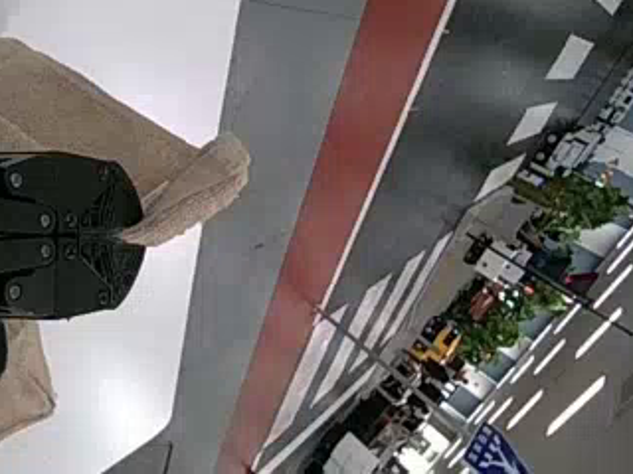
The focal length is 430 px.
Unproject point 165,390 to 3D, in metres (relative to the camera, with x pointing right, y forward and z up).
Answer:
(-0.308, 0.850, -0.312)

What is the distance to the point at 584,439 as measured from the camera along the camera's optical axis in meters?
5.137

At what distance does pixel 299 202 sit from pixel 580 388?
6.271 m

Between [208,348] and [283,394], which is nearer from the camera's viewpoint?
[208,348]

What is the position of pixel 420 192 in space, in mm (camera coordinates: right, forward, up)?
(1017, 4307, 440)

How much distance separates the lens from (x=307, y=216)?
2.780 meters

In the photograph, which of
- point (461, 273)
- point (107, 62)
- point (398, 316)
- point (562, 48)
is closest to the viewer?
point (107, 62)

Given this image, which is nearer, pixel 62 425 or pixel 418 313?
pixel 62 425

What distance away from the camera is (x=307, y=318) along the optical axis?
3.867m

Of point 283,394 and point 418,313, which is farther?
point 418,313

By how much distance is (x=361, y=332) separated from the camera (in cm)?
567.9

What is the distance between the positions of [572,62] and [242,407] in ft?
21.172

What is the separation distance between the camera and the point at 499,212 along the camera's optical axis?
8339 mm

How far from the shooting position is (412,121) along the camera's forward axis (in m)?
3.196

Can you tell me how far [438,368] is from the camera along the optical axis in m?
10.159

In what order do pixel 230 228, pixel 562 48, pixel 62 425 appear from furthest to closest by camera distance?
1. pixel 562 48
2. pixel 230 228
3. pixel 62 425

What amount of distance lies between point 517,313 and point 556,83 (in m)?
6.707

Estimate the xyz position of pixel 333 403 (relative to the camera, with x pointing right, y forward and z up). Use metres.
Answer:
(0.264, 7.047, -2.741)

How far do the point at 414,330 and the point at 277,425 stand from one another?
4.574 metres

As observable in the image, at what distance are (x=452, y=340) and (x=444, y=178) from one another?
6.012 meters

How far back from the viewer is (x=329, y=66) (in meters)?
2.064

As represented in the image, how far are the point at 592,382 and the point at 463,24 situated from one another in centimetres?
576.2

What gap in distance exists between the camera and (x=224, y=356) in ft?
9.841
